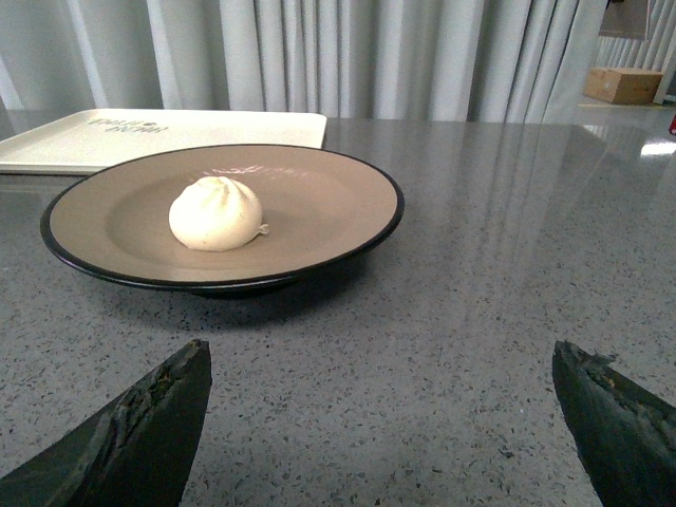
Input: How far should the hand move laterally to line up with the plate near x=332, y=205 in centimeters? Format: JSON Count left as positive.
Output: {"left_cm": 1.3}
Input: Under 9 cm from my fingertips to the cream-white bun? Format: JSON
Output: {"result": false}
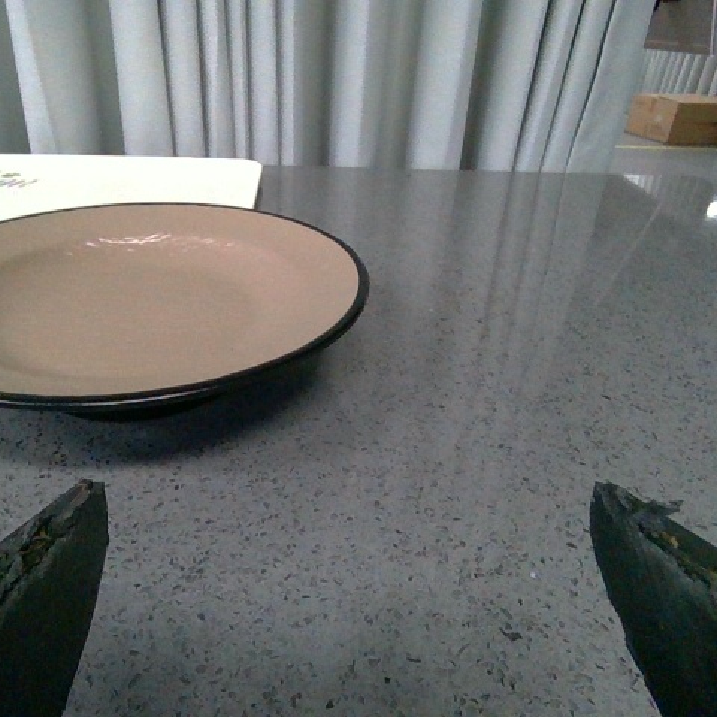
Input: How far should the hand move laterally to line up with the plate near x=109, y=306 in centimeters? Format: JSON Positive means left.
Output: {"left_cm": 10.3}
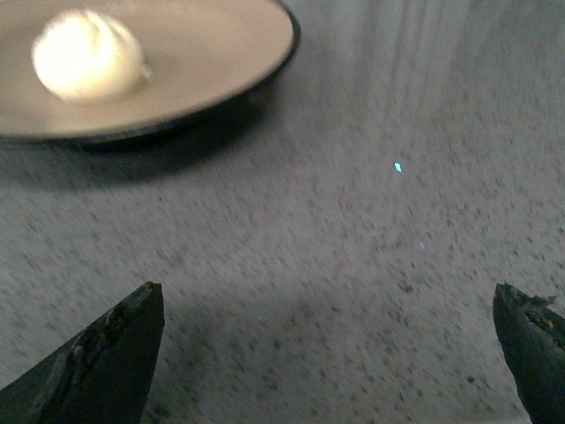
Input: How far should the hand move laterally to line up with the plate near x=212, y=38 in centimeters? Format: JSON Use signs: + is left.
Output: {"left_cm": 6.0}
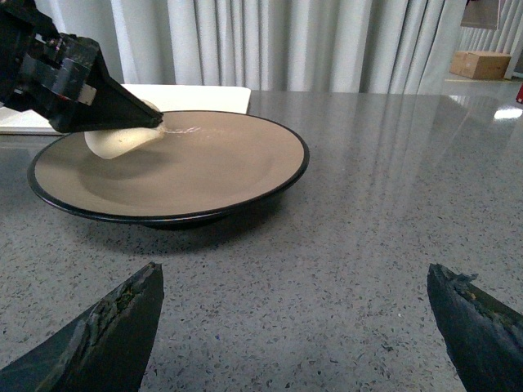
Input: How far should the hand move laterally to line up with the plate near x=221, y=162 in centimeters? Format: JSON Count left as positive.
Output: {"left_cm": 4.9}
